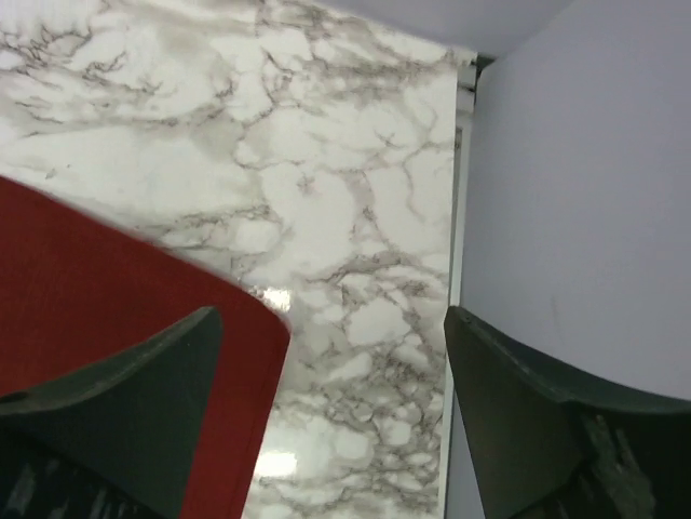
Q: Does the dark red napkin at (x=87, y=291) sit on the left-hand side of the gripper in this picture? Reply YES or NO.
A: YES
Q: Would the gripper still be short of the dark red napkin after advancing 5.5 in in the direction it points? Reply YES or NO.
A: NO
